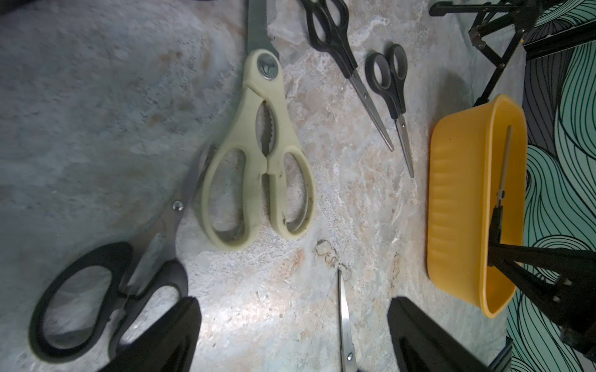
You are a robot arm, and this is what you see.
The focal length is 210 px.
the yellow box seen at (468, 133) camera depth: 23 cm
the dark-blue-handled scissors seen at (336, 45) camera depth: 17 cm
the small black-handled scissors seen at (392, 64) camera depth: 21 cm
the cream-handled scissors seen at (264, 76) camera depth: 13 cm
the cream-handled scissors seen at (264, 76) left or right of hand: left
lateral correction for the yellow box seen at (468, 133): right
